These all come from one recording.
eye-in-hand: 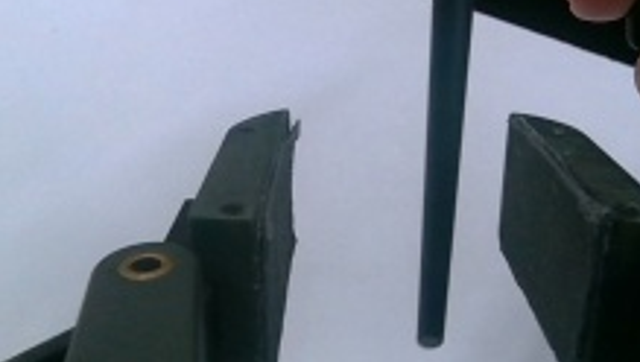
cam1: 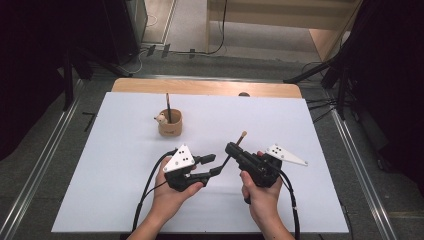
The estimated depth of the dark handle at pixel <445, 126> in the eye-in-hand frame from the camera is 0.10 m.
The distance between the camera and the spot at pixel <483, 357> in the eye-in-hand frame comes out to 0.24 m.
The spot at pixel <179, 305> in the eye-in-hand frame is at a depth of 0.07 m.
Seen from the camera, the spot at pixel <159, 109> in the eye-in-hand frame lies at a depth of 0.32 m.
